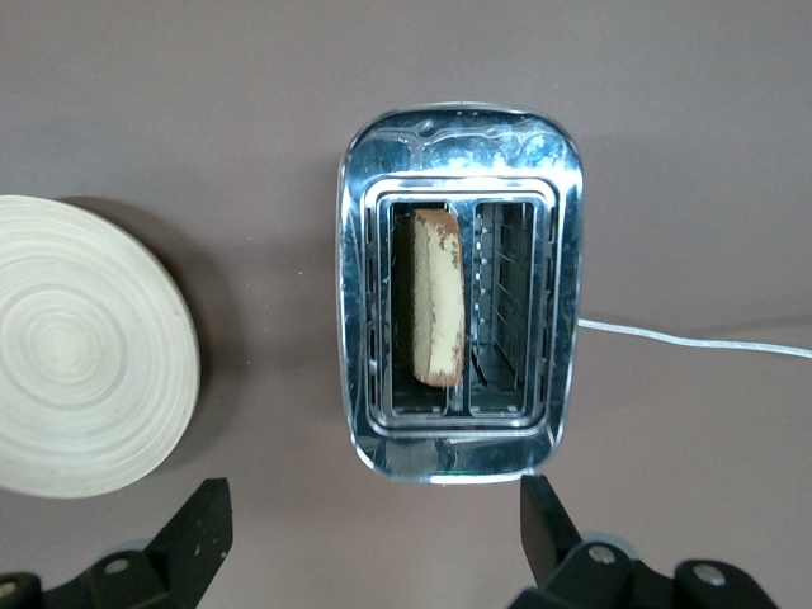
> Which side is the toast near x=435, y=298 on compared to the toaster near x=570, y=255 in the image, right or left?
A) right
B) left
B
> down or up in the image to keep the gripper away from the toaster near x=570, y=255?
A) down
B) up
A
